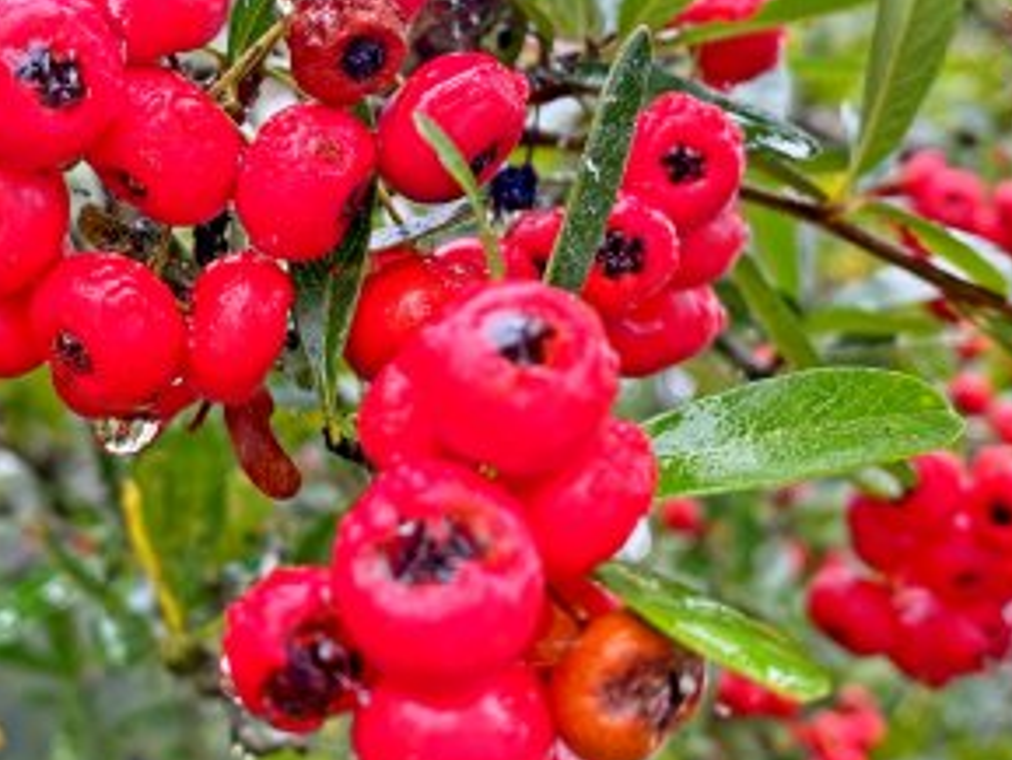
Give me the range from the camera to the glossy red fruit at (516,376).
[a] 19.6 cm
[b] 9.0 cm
[b] 9.0 cm
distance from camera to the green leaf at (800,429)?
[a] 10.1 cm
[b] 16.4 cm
[a] 10.1 cm
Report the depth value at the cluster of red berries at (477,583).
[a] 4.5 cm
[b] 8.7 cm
[b] 8.7 cm
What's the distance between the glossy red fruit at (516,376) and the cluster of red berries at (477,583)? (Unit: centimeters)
0.8 cm
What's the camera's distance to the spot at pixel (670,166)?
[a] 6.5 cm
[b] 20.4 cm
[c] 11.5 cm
[c] 11.5 cm
